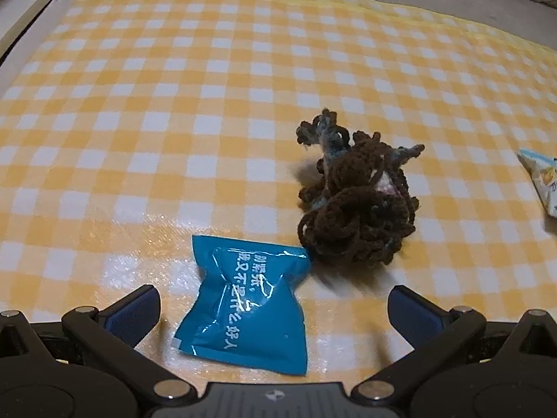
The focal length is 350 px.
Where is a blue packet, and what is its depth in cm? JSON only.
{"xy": [245, 315], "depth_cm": 15.6}
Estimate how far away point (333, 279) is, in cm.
18.9
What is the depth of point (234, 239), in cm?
18.1
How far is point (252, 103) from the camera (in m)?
0.27
